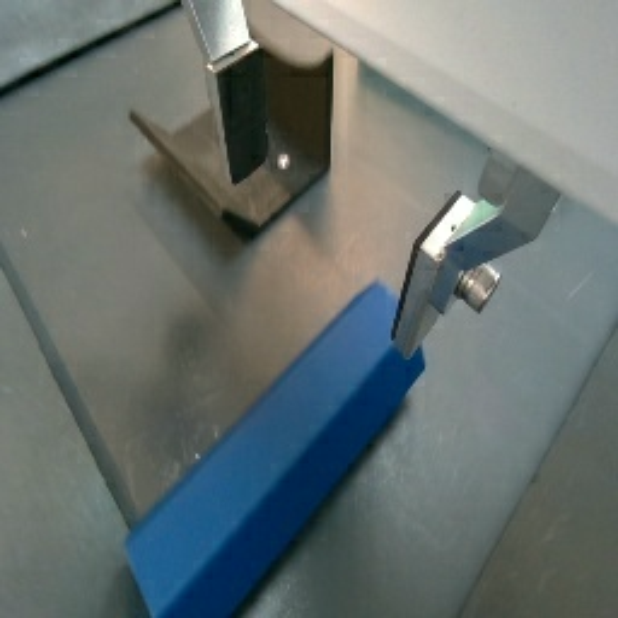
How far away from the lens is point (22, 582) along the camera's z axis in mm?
147

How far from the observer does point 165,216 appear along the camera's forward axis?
0.957 feet

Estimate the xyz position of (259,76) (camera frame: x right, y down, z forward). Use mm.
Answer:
(-18, -73, 157)

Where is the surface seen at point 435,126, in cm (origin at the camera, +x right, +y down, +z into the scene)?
(11.9, -12.2, 33.4)

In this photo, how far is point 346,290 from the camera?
25.5 cm

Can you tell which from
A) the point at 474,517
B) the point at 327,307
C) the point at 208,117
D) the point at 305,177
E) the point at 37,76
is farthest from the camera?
the point at 37,76

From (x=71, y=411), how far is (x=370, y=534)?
0.172 m

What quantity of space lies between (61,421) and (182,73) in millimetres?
289

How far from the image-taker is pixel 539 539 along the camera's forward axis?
6.58 inches

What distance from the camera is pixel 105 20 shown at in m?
0.408

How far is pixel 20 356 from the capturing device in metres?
0.218

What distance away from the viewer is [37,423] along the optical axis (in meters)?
0.195

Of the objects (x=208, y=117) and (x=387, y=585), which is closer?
(x=387, y=585)

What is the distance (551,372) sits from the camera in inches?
8.83

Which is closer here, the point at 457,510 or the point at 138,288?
the point at 457,510

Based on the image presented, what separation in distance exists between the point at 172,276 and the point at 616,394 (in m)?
0.270

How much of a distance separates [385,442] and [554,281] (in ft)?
0.496

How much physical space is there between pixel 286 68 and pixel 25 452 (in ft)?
0.811

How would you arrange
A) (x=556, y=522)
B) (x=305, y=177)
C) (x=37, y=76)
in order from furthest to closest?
(x=37, y=76) → (x=305, y=177) → (x=556, y=522)

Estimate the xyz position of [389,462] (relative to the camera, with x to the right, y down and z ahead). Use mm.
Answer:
(48, 62, 204)

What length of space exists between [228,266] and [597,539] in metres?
0.228

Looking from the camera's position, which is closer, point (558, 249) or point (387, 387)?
point (387, 387)

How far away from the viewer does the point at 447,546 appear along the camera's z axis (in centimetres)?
18.4
